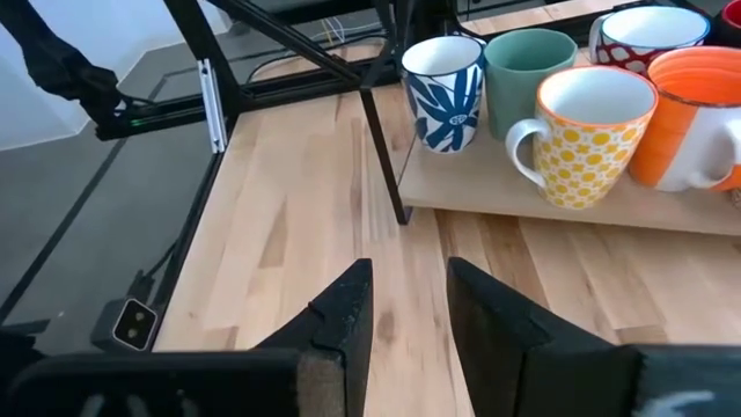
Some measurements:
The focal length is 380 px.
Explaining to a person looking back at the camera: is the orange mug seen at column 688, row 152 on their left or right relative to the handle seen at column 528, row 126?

left

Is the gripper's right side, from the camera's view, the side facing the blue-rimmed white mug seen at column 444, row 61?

yes

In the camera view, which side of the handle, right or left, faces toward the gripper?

left

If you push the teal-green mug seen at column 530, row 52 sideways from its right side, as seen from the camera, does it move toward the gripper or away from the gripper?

toward the gripper

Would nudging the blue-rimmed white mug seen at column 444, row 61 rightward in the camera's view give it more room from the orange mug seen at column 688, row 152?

no

